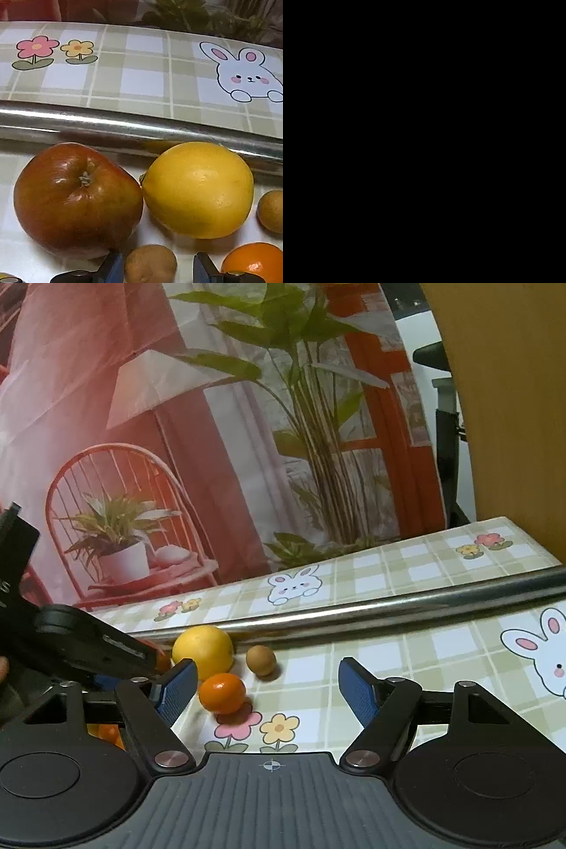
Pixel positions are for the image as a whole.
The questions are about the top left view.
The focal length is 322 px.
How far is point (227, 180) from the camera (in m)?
0.165
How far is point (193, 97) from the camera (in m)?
0.260
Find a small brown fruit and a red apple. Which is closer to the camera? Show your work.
Small brown fruit: at (150, 265), depth ≈ 16.1 cm
Red apple: at (77, 199), depth ≈ 14.1 cm
Depths: 14.1 < 16.1
Answer: red apple
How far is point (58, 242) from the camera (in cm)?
14.6
